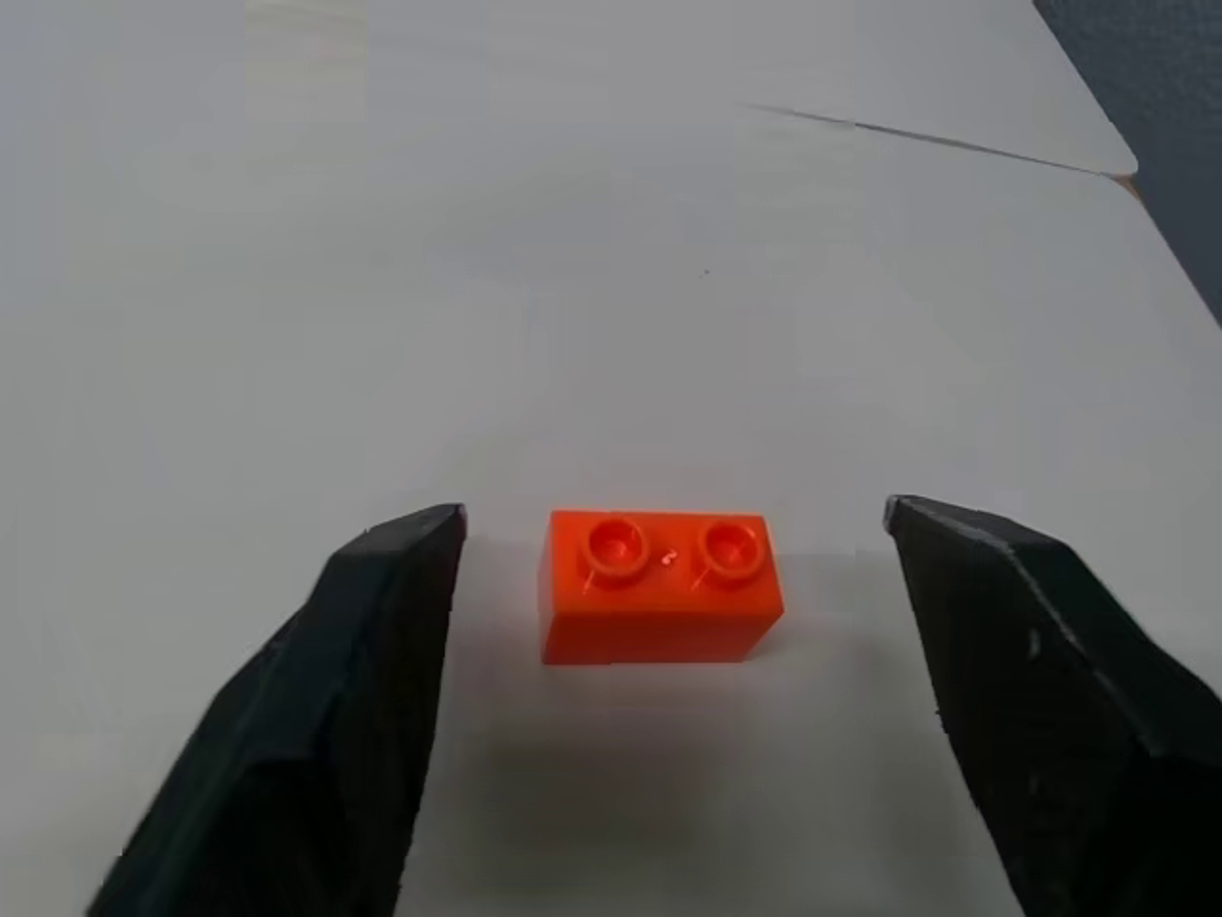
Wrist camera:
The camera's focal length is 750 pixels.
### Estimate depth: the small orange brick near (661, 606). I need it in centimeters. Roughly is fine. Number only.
11

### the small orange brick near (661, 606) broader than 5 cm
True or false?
false

